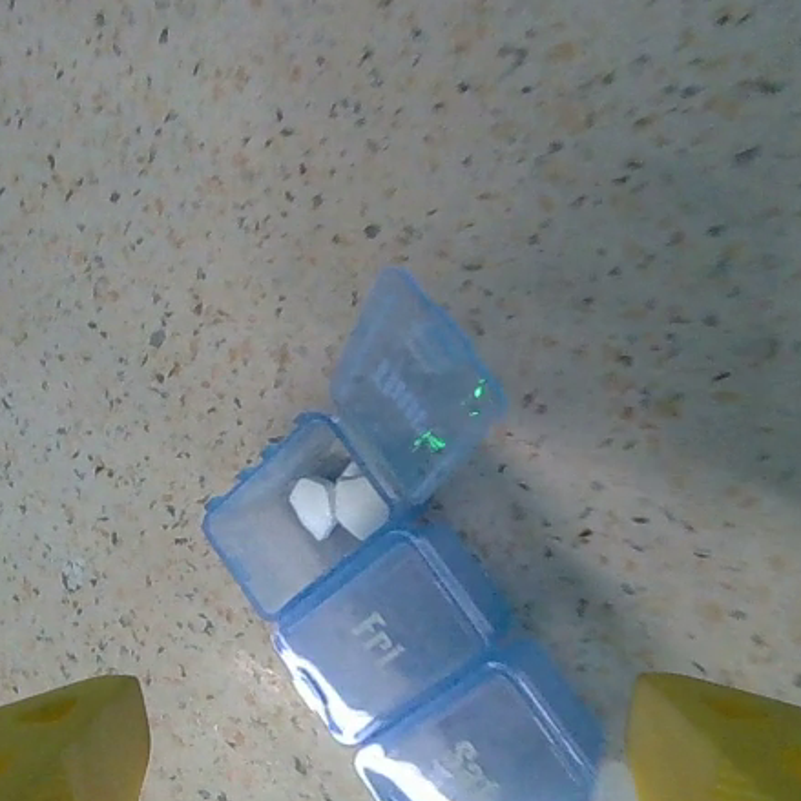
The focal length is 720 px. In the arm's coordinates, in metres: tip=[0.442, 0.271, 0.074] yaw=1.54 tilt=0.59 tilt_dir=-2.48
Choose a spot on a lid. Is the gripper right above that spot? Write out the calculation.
Lid: pixel (427, 436)
Going straight down, the gripper lands at: (466, 637)
Error right in the picture ≈ -0.004 m
Error up in the picture ≈ 0.036 m
Picture right, in the arm's axes = (cos(yaw), sin(yaw)) = (cos(1.54), sin(1.54)) = (0.031, 1.000)
Picture up, in the arm's axes = (-sin(yaw), cos(yaw)) = (-1.000, 0.031)
Move = error right × picture right + error up × picture up = -0.004 × (0.031, 1.000) + 0.036 × (-1.000, 0.031) = (-0.036, -0.003) m
Goal = tip + move = (0.442, 0.271) + (-0.036, -0.003) = (0.406, 0.268) m
Length of the move = √((-0.036)² + (-0.003)²) = 0.036 m
Lined up (within 0.02 m)? 0.036 ≥ 0.02, so no
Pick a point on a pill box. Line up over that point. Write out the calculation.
Pill box: pixel (395, 624)
Going straight down, the gripper lands at: (466, 637)
Error right in the picture ≈ -0.013 m
Error up in the picture ≈ 0.001 m
Picture right, in the arm's axes = (cos(yaw), sin(yaw)) = (cos(1.54), sin(1.54)) = (0.031, 1.000)
Picture up, in the arm's axes = (-sin(yaw), cos(yaw)) = (-1.000, 0.031)
Move = error right × picture right + error up × picture up = -0.013 × (0.031, 1.000) + 0.001 × (-1.000, 0.031) = (-0.001, -0.013) m
Goal = tip + move = (0.442, 0.271) + (-0.001, -0.013) = (0.441, 0.258) m
Length of the move = √((-0.001)² + (-0.013)²) = 0.013 m
Lined up before moving (within 0.02 m)? 0.013 < 0.02, so yes
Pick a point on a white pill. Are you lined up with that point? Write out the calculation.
White pill: pixel (312, 497)
Going straight down, the gripper lands at: (466, 637)
Error right in the picture ≈ -0.039 m
Error up in the picture ≈ 0.023 m
Picture right, in the arm's axes = (cos(yaw), sin(yaw)) = (cos(1.54), sin(1.54)) = (0.031, 1.000)
Picture up, in the arm's axes = (-sin(yaw), cos(yaw)) = (-1.000, 0.031)
Move = error right × picture right + error up × picture up = -0.039 × (0.031, 1.000) + 0.023 × (-1.000, 0.031) = (-0.024, -0.038) m
Goal = tip + move = (0.442, 0.271) + (-0.024, -0.038) = (0.418, 0.233) m
Length of the move = √((-0.024)² + (-0.038)²) = 0.045 m
Lined up (within 0.02 m)? 0.045 ≥ 0.02, so no
